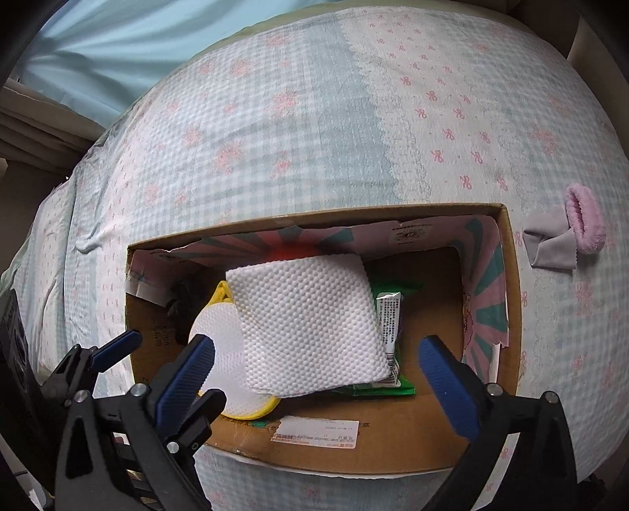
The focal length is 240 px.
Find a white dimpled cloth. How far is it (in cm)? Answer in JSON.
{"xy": [306, 315], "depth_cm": 16.4}
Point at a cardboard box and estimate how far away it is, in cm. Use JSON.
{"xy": [405, 435], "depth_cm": 13.8}
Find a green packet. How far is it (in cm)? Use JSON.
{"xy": [389, 293], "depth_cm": 18.0}
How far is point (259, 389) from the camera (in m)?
0.172
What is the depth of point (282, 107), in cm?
27.0
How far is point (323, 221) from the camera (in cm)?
14.2
